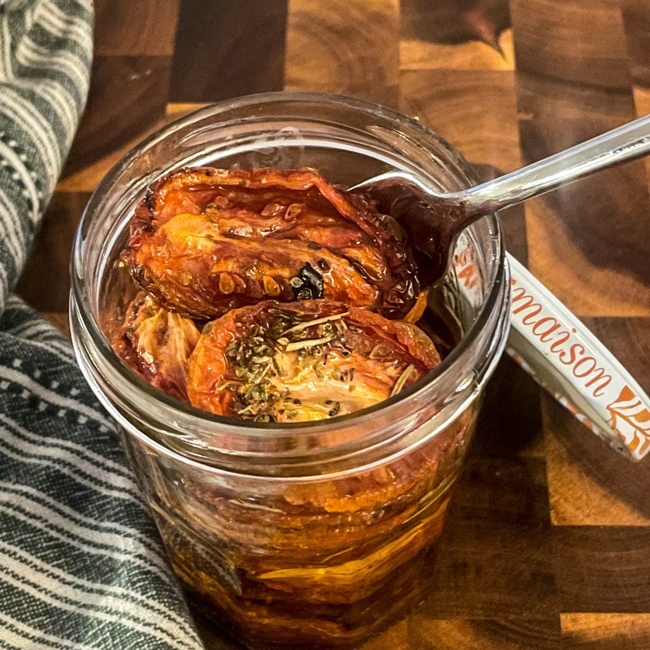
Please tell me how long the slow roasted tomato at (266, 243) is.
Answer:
Looks like 2.1 inches.
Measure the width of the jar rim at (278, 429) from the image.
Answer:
Around 2.9 inches across.
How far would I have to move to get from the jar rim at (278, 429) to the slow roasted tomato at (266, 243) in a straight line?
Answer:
Roughly 1.7 inches in a straight line.
